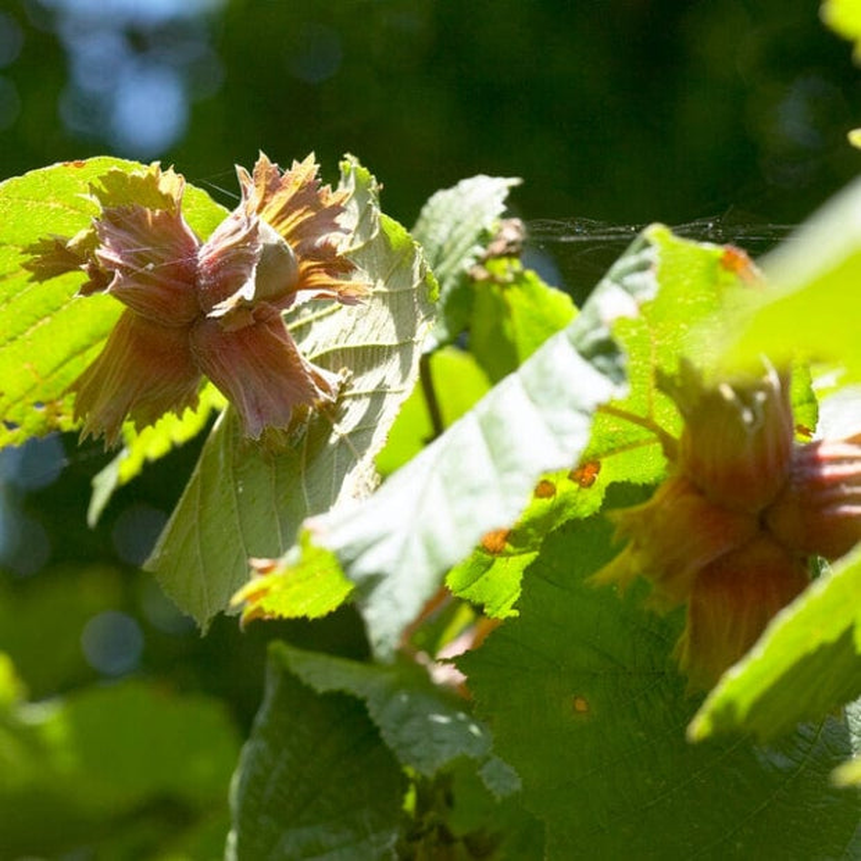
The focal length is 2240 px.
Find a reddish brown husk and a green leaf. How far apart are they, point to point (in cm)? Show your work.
Reddish brown husk: at (206, 296), depth ≈ 41.0 cm
Green leaf: at (317, 449), depth ≈ 41.7 cm
Offset across the image ≈ 3.4 cm
Depth offset = 41.7 - 41.0 = 0.7 cm
Straight-line distance = √(offset across the image² + depth offset²) = √(3.4² + 0.7²) = 3.5 cm
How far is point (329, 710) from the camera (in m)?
0.48
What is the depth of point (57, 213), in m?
0.43
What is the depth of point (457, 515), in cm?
33.9
